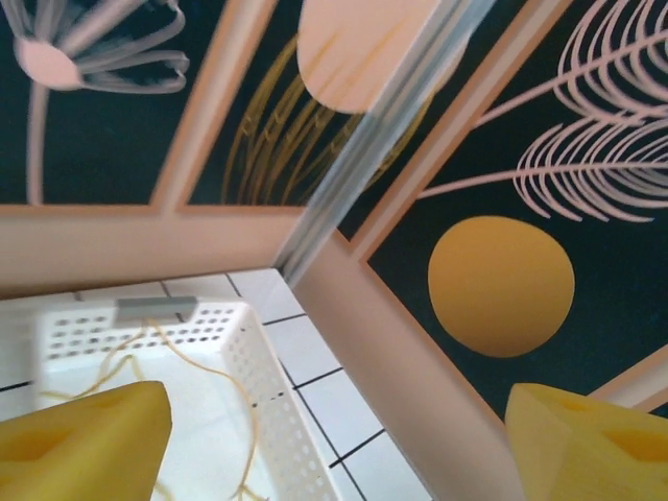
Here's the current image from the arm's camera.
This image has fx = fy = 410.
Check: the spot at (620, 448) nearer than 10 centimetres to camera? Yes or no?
yes
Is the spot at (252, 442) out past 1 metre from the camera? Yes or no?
no
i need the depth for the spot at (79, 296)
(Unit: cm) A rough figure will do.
That's 46 centimetres.
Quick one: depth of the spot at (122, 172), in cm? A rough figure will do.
40 centimetres from the camera.
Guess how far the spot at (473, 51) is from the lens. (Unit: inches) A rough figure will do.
20 inches or so.
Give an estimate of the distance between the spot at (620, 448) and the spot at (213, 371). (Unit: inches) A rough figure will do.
About 18 inches, straight-line.
